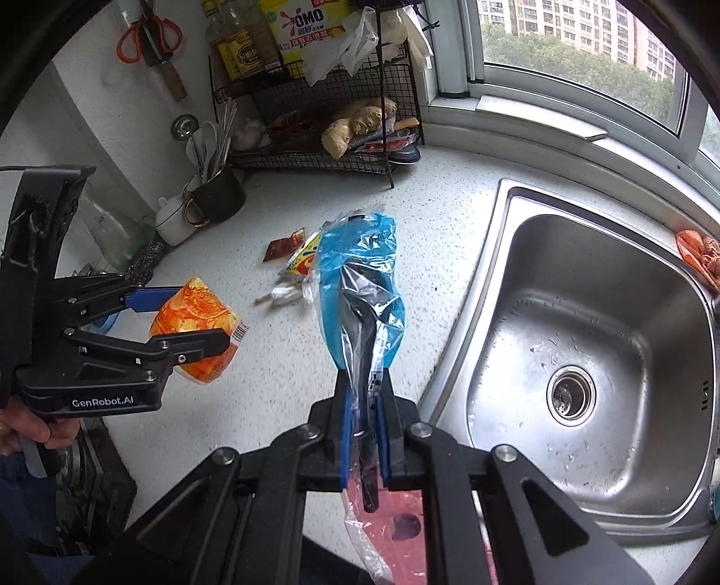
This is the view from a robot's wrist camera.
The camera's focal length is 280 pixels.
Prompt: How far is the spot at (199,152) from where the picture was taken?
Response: About 14.4 in.

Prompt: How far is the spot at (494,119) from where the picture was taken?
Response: About 12.4 in.

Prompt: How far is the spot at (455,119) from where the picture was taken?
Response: About 13.9 in.

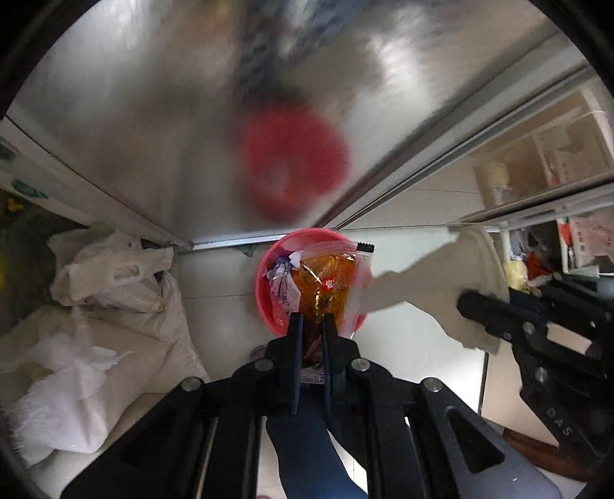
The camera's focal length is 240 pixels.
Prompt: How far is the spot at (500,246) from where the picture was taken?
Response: About 32.7 in.

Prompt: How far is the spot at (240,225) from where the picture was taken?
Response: About 16.1 in.

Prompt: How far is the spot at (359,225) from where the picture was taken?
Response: About 23.1 in.

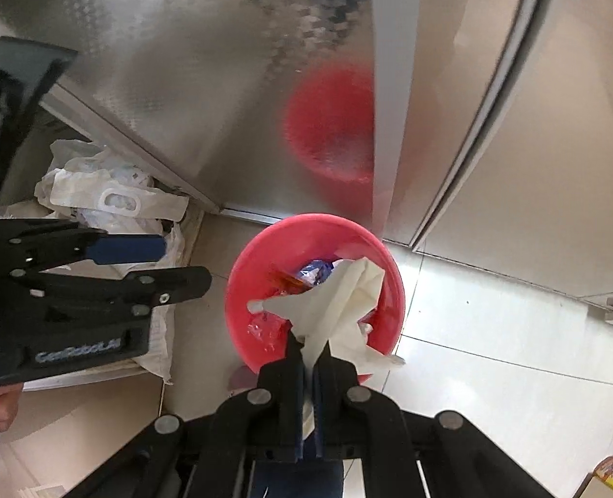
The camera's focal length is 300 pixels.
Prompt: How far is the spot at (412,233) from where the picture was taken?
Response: About 16.1 in.

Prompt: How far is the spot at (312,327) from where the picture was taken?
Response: About 4.5 in.

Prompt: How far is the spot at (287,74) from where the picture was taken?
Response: About 6.5 in.

